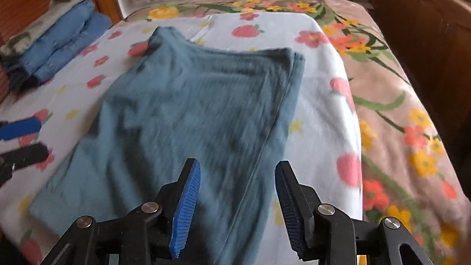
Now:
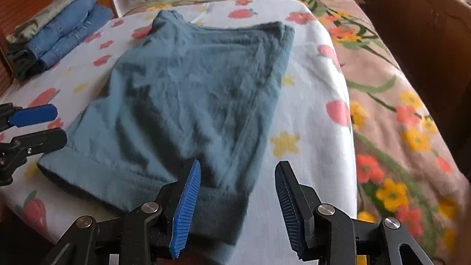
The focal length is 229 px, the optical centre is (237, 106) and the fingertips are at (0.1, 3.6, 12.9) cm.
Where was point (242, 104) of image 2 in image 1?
[243, 162]
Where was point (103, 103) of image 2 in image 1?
[92, 146]
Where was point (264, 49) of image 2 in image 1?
[270, 84]
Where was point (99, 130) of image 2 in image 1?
[89, 178]
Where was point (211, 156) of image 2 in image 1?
[206, 230]
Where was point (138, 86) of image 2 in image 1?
[129, 127]
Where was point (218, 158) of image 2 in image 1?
[213, 233]
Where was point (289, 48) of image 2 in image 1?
[299, 83]
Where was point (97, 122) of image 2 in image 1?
[87, 169]
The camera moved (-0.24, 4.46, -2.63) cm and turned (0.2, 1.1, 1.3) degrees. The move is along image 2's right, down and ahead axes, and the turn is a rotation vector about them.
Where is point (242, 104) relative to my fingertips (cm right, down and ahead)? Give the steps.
In image 1: (243, 162)
Lens distortion: small
Without the rotation = (243, 162) rotated by (-0.2, -1.1, -1.3) degrees = (240, 163)
Parallax in y = 163 - 104 = 59 px
Pixels from centre = 163 - 106 = 57 px
Depth = (focal length * move down - pixels from centre * move ahead) / parallax = (229 * 4.46 - 57 * (-2.63)) / 59 = (1021.34 - (-149.91)) / 59 = 1171.25 / 59 = 19.9 cm
Right of the camera = (x - centre x) * depth / focal length = (242 - 237) * 19.9 / 229 = 0.4 cm
Down from the camera = (y - centre y) * depth / focal length = (104 - 106) * 19.9 / 229 = -0.2 cm
Offset = (right, down, depth) - fingertips = (0.4, -0.2, 19.9) - (0.1, 3.6, 12.9) = (0.3, -3.8, 7.0) cm
Between the fingers? no
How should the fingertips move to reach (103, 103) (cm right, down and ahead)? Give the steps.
In image 1: (92, 146)
Lens distortion: too large to triangulate
Estimated depth ~ 21.5 cm
Right of the camera ~ -14.3 cm
Down from the camera ~ -0.3 cm
Offset = (right, down, depth) - fingertips = (-14.3, -0.3, 21.5) - (0.1, 3.6, 12.9) = (-14.4, -3.9, 8.6) cm
Between the fingers? no
